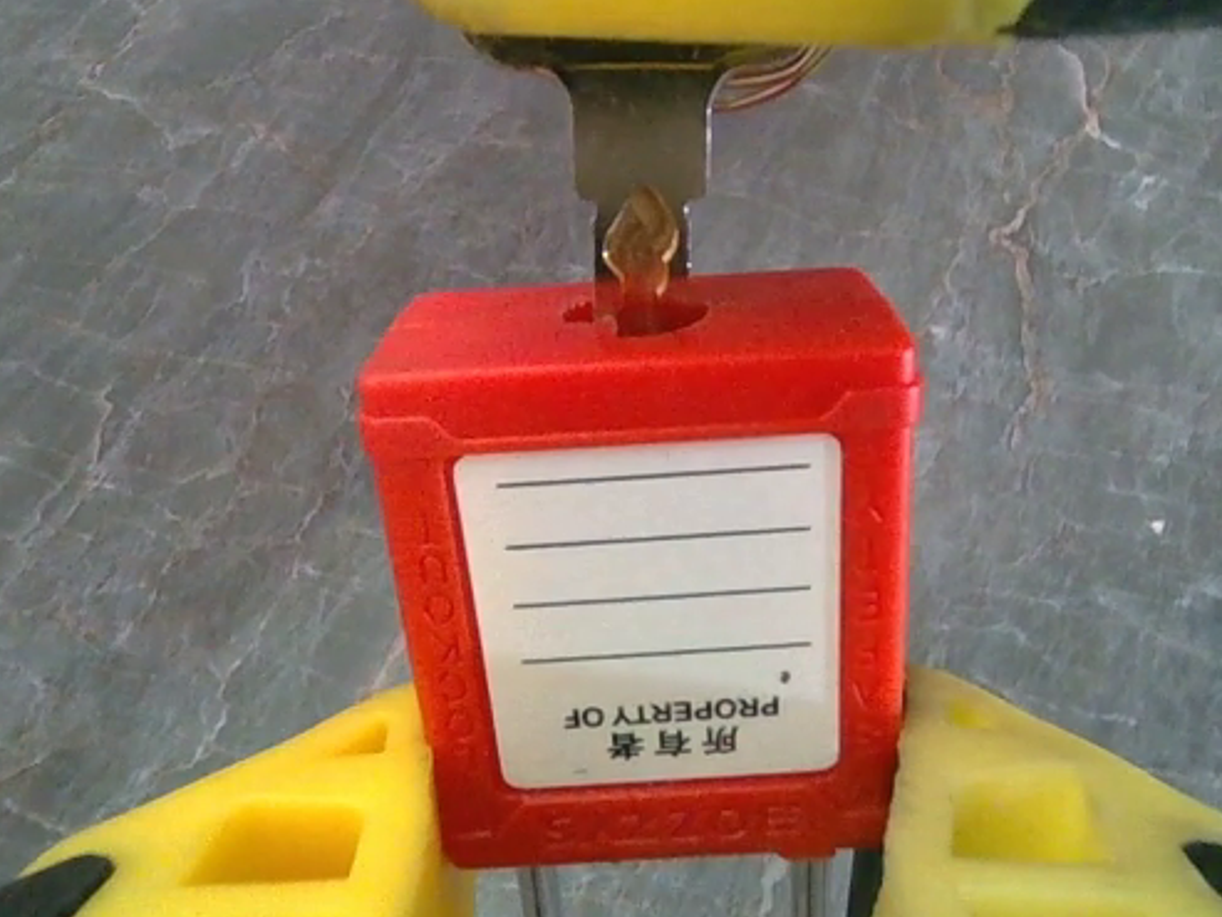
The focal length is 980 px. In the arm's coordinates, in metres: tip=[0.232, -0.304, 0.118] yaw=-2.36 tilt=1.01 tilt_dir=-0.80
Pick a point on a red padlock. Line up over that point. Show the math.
Red padlock: at (635, 548)
Going straight down, the gripper lands at: (671, 734)
Error right in the image: about -0.002 m
Error up in the image: about 0.008 m
Image right, in the arm's axes = (cos(yaw), sin(yaw)) = (cos(-2.36), sin(-2.36)) = (-0.710, -0.704)
Image up, in the arm's axes = (-sin(yaw), cos(yaw)) = (0.704, -0.710)
Move = error right * image right + error up * image up = -0.002 * (-0.710, -0.704) + 0.008 * (0.704, -0.710) = (0.007, -0.004) m
Target = tip + move = (0.232, -0.304) + (0.007, -0.004) = (0.239, -0.308) m
Distance to move = sqrt(0.007^2 + (-0.004)^2) = 0.008 m
Lined up before the move (within 0.02 m)? 0.008 < 0.02, so yes
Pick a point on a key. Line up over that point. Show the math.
Key: at (633, 179)
Going straight down, the gripper lands at: (671, 734)
Error right in the image: about -0.002 m
Error up in the image: about 0.032 m
Image right, in the arm's axes = (cos(yaw), sin(yaw)) = (cos(-2.36), sin(-2.36)) = (-0.710, -0.704)
Image up, in the arm's axes = (-sin(yaw), cos(yaw)) = (0.704, -0.710)
Move = error right * image right + error up * image up = -0.002 * (-0.710, -0.704) + 0.032 * (0.704, -0.710) = (0.024, -0.021) m
Target = tip + move = (0.232, -0.304) + (0.024, -0.021) = (0.256, -0.325) m
Distance to move = sqrt(0.024^2 + (-0.021)^2) = 0.032 m
Lined up before the move (within 0.02 m)? 0.032 >= 0.02, so no
